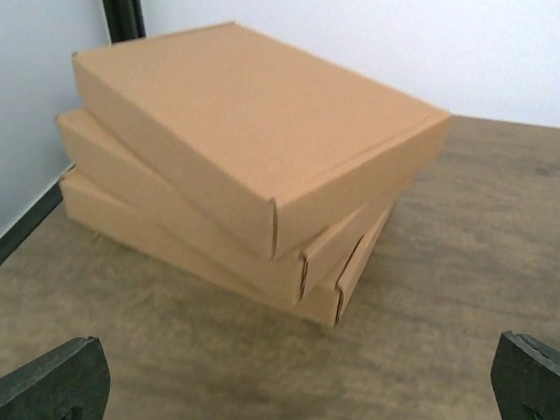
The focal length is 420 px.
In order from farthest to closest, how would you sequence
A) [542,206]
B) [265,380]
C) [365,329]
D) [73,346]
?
1. [542,206]
2. [365,329]
3. [265,380]
4. [73,346]

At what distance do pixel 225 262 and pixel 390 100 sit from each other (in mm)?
130

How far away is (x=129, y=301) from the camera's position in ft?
0.817

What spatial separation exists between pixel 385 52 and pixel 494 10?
0.111m

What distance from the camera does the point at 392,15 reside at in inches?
16.61

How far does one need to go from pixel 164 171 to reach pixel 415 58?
333mm

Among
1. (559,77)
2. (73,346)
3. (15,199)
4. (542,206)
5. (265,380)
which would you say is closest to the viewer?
(73,346)

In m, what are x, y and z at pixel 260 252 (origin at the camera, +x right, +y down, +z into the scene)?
(-0.009, 0.019, 0.187)

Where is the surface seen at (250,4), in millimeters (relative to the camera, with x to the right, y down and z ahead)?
(-31, -216, 444)

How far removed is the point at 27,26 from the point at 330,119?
11.47 inches

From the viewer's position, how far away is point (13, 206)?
369 mm

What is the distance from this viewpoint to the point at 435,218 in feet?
1.029

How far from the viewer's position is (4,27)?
13.10 inches

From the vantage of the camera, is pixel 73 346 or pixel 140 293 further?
pixel 140 293

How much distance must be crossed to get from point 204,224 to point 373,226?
10.0cm

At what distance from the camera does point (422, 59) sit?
0.443 meters

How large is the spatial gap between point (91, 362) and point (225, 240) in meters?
0.125

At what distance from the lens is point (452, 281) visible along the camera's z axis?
0.868ft

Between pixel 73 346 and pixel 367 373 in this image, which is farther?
pixel 367 373

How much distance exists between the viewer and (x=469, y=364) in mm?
220

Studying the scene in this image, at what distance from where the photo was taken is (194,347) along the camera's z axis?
22.6 cm

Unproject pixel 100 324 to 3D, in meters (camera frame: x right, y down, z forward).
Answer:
(-0.099, 0.063, 0.236)

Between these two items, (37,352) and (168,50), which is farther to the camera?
(168,50)
